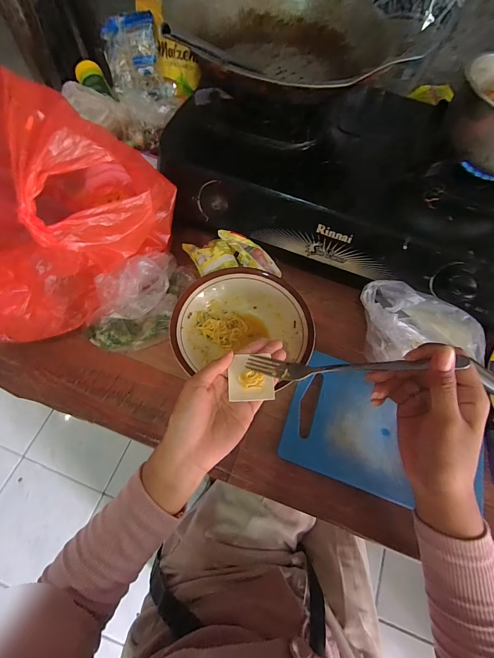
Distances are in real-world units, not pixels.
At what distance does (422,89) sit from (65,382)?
0.844 metres

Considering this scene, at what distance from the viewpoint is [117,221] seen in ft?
0.975

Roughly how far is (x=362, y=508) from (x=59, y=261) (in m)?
0.424

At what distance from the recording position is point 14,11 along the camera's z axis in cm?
55.4

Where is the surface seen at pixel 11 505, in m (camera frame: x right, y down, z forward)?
(-0.735, 0.551, 0.942)

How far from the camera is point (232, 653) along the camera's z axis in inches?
9.75

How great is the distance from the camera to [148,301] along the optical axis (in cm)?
39.4

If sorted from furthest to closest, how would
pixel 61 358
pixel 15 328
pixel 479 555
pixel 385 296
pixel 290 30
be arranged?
1. pixel 290 30
2. pixel 385 296
3. pixel 61 358
4. pixel 15 328
5. pixel 479 555

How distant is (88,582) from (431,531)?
11.86 inches

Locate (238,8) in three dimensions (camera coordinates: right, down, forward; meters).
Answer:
(-0.013, -0.491, 0.462)

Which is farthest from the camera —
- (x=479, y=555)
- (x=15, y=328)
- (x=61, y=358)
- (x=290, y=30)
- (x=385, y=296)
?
(x=290, y=30)

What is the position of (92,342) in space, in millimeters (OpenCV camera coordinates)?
(-202, 18, 395)

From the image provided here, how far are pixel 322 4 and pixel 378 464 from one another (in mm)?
665

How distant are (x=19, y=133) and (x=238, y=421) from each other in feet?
1.008

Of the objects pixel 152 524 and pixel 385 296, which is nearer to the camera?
pixel 152 524

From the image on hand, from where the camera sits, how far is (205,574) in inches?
15.23

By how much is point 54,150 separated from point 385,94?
60.8cm

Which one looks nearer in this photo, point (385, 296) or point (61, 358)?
point (61, 358)

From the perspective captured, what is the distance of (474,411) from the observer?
0.227 meters

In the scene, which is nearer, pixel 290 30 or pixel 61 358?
pixel 61 358

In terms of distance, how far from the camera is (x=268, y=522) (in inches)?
16.29

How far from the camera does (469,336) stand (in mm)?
406

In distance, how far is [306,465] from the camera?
358mm
